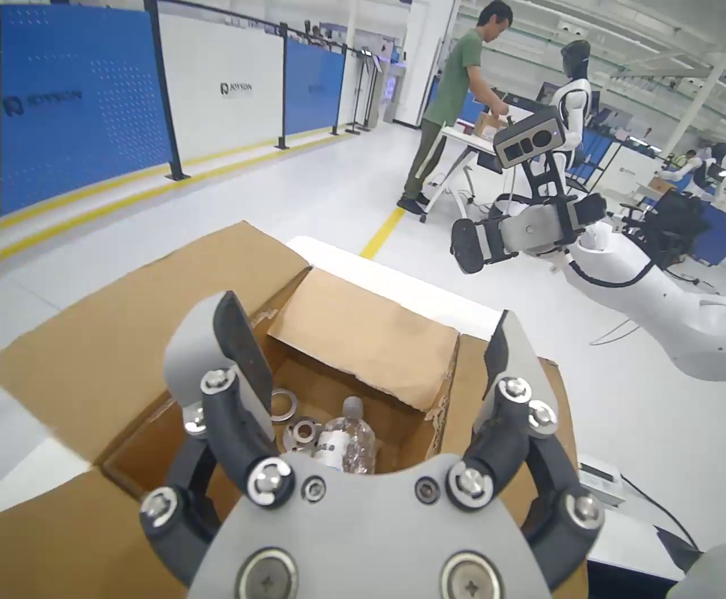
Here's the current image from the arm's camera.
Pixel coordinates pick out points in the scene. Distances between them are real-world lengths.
The distance separating the point at (x=314, y=213) and the point at (x=375, y=179) is roughly 1.12m.
The range from the camera to the point at (x=619, y=327) is 1.82m.
Of the point at (x=607, y=44) and the point at (x=323, y=236), the one nearer the lens is the point at (x=323, y=236).
The camera's distance to the point at (x=561, y=281) comes out to 2.15m.
In the real scene, the point at (x=148, y=275) and the point at (x=607, y=44) are separated by 6.62m, point to point.
The point at (x=619, y=327) and the point at (x=561, y=281) sit about 0.52m from each other.
The depth of the point at (x=375, y=179) minus the depth of the point at (x=148, y=275) comes out to 2.63m.
The distance from the camera to the point at (x=314, y=213) is 2.12m.
